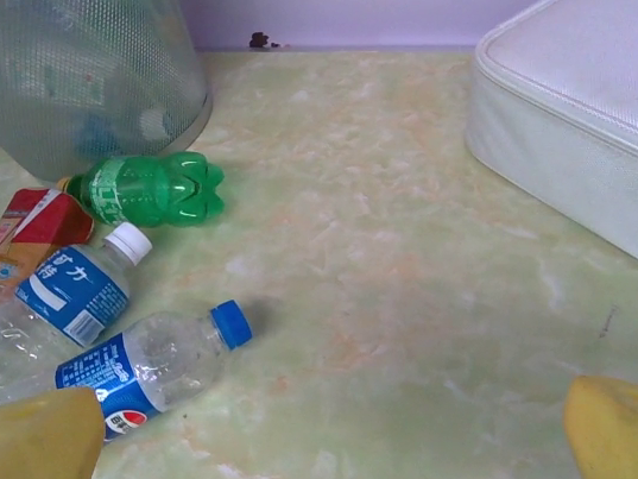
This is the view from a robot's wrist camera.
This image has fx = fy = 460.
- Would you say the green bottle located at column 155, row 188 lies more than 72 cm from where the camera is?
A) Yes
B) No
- B
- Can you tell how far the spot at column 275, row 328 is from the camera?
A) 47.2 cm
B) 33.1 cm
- B
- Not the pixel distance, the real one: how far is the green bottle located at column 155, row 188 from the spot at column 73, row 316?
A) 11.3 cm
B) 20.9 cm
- A
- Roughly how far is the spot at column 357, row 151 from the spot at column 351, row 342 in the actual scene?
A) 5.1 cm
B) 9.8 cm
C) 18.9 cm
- C
